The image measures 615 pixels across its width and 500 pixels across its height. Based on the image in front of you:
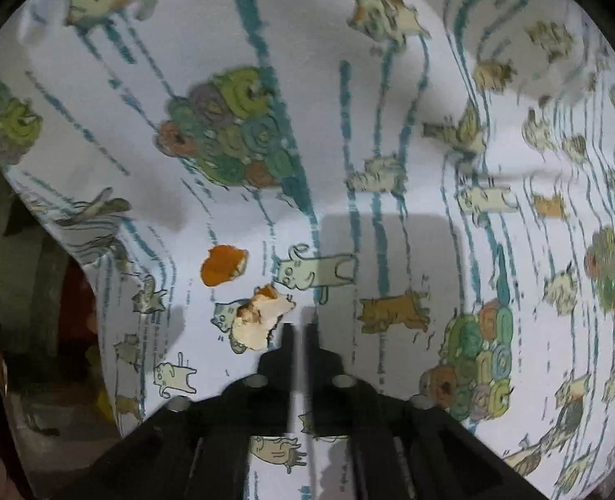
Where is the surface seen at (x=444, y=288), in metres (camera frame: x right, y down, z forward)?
(0.083, 0.022, 0.136)

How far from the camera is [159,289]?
0.195m

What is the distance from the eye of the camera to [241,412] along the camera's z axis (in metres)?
0.063

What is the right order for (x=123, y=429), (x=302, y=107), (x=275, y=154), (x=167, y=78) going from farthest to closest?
(x=123, y=429) > (x=275, y=154) > (x=302, y=107) > (x=167, y=78)

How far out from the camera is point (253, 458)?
0.415 ft

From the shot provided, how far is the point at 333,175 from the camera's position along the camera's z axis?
142mm

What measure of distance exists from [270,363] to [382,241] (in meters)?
0.103

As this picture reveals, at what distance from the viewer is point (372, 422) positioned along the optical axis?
5.8 cm

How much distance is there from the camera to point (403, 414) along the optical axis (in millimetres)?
64

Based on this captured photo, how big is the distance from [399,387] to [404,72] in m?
0.153

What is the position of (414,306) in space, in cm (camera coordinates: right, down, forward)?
(6.4, 3.2, 13.8)

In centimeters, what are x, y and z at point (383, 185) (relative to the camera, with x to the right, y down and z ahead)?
(4.9, -4.2, 15.6)

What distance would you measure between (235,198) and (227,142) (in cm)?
5.0

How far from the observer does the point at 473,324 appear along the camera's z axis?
0.123 meters

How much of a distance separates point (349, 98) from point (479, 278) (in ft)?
0.412

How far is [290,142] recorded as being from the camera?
0.110 meters

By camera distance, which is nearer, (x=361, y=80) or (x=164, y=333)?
(x=361, y=80)

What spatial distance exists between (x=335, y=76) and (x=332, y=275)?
4.47 inches

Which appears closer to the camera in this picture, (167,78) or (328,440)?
(167,78)

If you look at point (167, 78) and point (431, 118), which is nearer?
point (167, 78)

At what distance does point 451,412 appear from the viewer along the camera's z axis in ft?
0.354

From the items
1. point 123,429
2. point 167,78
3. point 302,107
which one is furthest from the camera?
point 123,429

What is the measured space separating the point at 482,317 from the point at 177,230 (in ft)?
0.710
